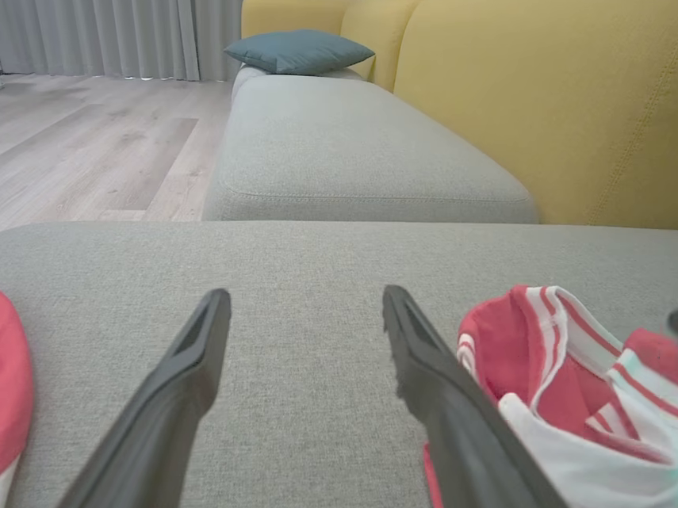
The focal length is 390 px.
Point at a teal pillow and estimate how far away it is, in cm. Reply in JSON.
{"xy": [306, 51], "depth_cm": 152.2}
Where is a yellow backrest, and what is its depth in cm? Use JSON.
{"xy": [619, 81], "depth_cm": 54.2}
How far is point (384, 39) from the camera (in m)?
1.56
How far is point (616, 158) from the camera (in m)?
0.56
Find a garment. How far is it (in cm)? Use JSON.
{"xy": [672, 456], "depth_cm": 13.0}
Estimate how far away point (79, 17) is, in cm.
303.9
